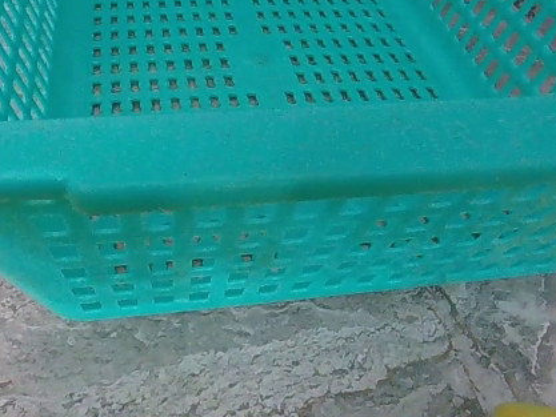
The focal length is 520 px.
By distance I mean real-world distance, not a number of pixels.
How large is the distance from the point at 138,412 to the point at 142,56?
0.179 meters

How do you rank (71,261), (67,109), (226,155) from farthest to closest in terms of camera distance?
(67,109)
(71,261)
(226,155)

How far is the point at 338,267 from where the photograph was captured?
14.7cm

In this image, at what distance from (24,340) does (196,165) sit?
0.120 meters

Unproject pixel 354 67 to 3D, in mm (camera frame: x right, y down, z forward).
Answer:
(38, -72, 276)

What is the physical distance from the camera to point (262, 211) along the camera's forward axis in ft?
0.341

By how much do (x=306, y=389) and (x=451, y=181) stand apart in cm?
10.2

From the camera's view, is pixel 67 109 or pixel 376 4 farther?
pixel 376 4

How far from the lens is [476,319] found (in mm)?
185

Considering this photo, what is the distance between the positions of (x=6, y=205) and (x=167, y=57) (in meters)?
0.194

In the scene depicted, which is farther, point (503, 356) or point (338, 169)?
point (503, 356)

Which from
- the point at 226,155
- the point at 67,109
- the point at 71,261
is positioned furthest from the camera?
the point at 67,109

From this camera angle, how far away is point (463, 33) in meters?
0.285

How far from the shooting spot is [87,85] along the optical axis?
0.239 m

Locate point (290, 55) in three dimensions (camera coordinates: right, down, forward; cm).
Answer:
(0.6, -7.9, 27.7)

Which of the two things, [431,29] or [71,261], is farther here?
[431,29]

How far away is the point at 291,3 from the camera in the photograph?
313 mm

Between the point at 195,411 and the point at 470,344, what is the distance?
0.094m

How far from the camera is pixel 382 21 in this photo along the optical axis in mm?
310

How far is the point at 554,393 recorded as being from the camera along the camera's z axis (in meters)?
0.171

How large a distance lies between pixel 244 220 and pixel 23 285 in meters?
0.063

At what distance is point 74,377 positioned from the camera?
15.1cm

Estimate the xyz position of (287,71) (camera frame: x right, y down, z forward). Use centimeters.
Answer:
(0.4, -6.9, 26.7)
